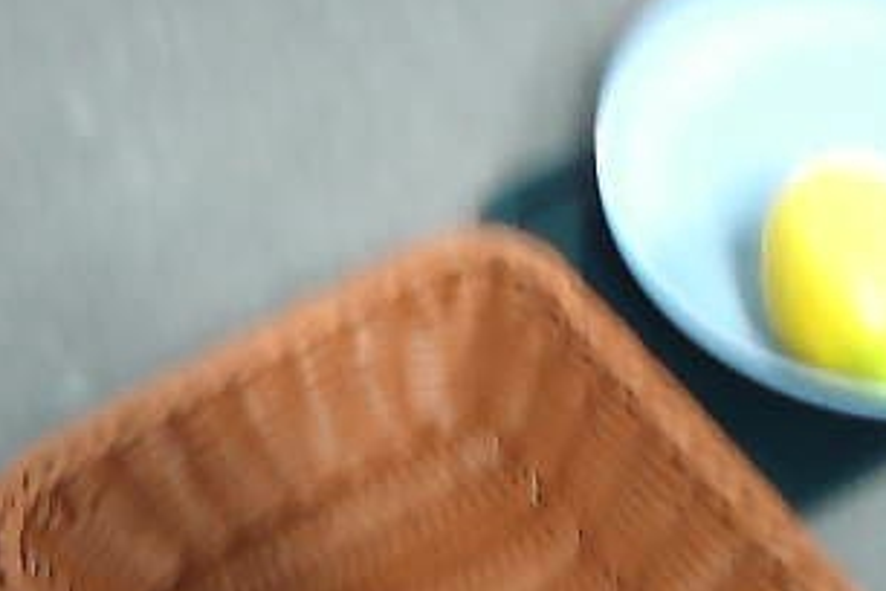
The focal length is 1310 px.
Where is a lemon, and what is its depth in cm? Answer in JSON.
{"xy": [858, 279], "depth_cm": 41.7}
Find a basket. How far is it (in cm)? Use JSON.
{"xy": [444, 467], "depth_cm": 43.7}
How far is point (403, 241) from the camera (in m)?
0.50
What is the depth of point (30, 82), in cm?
54.7
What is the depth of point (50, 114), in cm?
53.8
